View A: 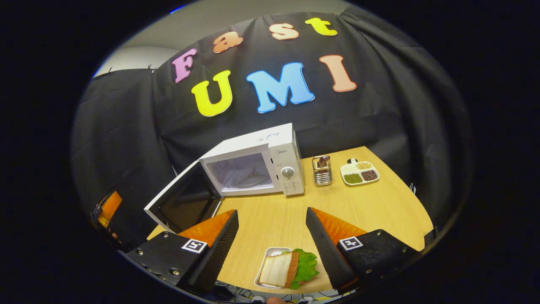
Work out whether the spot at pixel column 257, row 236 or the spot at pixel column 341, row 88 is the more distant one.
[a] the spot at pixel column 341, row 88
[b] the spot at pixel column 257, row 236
a
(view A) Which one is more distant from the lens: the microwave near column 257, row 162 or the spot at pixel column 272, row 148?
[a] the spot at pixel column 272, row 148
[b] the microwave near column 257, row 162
b
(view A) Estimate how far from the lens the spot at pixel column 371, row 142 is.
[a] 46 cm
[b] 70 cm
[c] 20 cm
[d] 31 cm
b
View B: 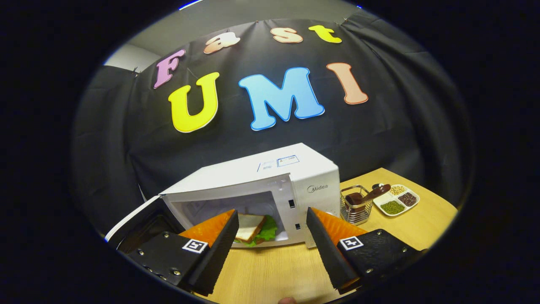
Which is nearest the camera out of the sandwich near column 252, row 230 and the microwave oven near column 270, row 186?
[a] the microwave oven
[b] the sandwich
a
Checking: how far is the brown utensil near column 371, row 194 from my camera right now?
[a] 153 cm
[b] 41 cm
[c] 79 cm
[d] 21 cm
d
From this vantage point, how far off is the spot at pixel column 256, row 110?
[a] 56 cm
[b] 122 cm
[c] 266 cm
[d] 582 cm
a
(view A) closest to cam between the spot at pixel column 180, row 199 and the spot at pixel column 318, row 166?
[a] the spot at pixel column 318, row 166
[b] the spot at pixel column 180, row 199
b
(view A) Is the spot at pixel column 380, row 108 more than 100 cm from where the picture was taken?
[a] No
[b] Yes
a
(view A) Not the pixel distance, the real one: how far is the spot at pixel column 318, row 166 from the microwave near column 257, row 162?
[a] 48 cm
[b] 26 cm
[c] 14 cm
b
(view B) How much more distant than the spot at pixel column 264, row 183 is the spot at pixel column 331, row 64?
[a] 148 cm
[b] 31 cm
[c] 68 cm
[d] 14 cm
b
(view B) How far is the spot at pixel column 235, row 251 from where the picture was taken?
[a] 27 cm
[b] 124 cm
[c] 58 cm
a
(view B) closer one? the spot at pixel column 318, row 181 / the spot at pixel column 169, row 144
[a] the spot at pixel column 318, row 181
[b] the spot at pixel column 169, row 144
a
